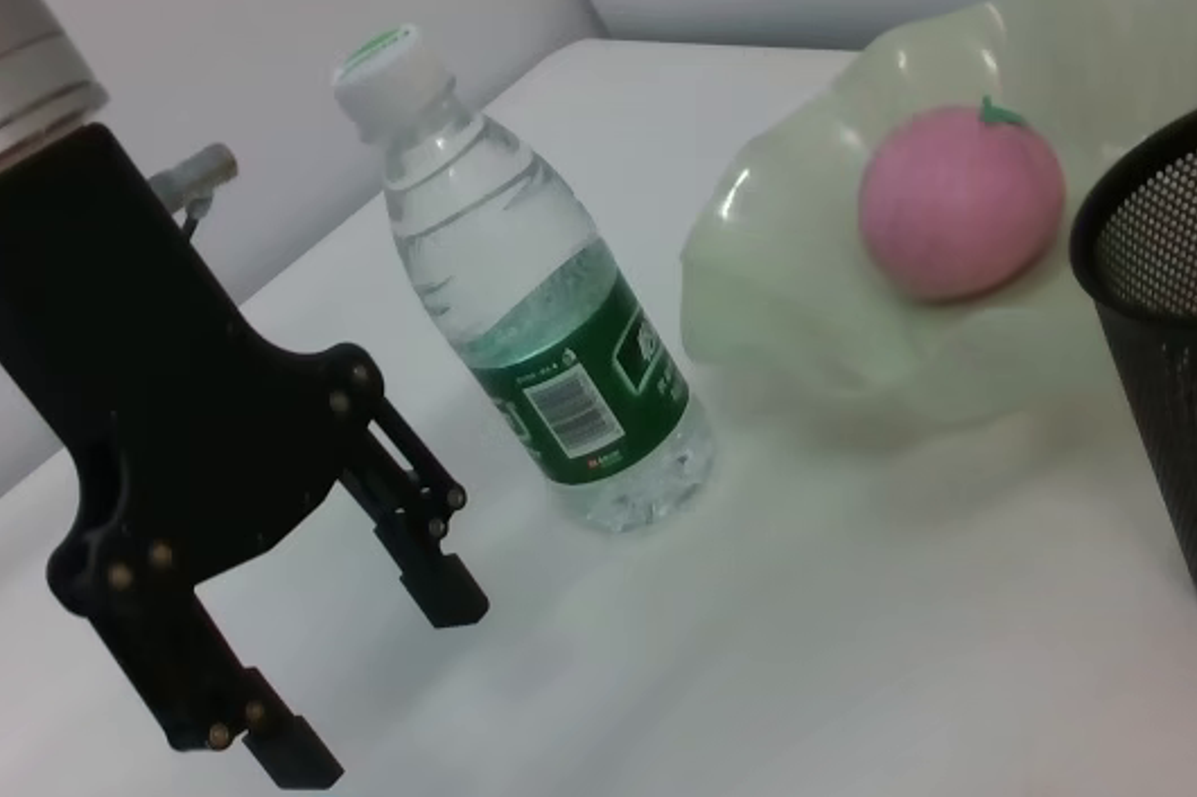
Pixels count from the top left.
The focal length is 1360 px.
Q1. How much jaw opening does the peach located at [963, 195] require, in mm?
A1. 64

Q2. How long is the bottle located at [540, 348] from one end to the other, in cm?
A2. 18.0

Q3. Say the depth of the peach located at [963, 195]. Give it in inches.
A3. 17.2

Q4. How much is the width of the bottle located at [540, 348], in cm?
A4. 5.9

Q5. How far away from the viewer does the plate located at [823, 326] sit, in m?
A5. 0.481

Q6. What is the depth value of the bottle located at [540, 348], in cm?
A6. 42.3

